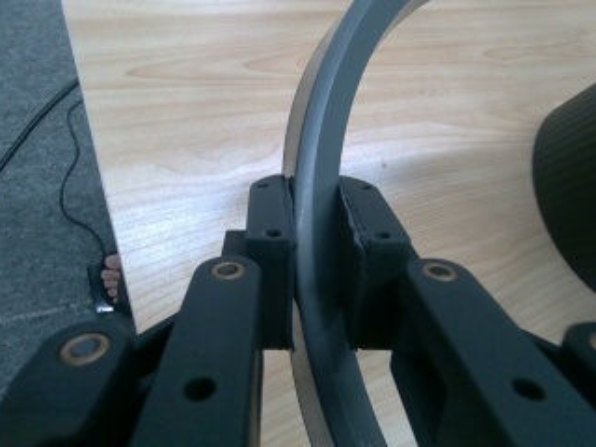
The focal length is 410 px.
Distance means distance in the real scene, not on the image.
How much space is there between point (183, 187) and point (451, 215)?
0.188 meters

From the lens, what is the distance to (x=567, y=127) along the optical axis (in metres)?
0.315

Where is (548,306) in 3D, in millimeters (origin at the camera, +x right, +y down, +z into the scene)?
(184, 61, 301)

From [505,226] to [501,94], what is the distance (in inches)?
4.74

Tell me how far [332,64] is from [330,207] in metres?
0.035

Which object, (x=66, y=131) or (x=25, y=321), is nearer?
(x=25, y=321)

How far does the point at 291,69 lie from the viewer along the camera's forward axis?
0.931 feet

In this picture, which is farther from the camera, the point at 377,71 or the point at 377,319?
the point at 377,71

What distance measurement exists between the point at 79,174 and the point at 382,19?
85.0 centimetres

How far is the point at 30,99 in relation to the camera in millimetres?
820

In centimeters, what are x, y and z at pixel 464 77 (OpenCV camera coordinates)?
(13.8, -12.2, 33.8)

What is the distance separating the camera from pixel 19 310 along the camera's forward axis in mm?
719

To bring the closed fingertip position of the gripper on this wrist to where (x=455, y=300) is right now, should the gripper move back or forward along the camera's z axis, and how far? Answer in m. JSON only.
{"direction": "back", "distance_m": 0.040}

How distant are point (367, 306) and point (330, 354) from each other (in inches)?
0.51

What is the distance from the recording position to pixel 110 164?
22.6cm

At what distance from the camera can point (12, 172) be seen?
77.3 cm

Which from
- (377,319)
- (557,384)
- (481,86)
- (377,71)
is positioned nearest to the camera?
(557,384)

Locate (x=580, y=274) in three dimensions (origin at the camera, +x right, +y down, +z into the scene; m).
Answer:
(0.219, 0.040, 0.318)

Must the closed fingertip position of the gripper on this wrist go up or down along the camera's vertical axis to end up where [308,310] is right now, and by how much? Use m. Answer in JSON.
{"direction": "down", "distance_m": 0.023}

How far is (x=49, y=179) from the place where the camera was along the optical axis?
2.600 ft

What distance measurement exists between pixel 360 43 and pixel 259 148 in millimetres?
162

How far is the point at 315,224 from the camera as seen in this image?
8.9 cm

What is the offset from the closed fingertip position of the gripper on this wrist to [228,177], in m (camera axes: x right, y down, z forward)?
(-0.044, -0.023, 0.138)

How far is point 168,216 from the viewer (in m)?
0.228

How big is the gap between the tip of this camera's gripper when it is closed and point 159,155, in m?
0.157

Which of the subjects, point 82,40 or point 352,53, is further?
point 82,40

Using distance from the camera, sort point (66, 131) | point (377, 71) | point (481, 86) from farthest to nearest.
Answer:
point (66, 131) → point (481, 86) → point (377, 71)
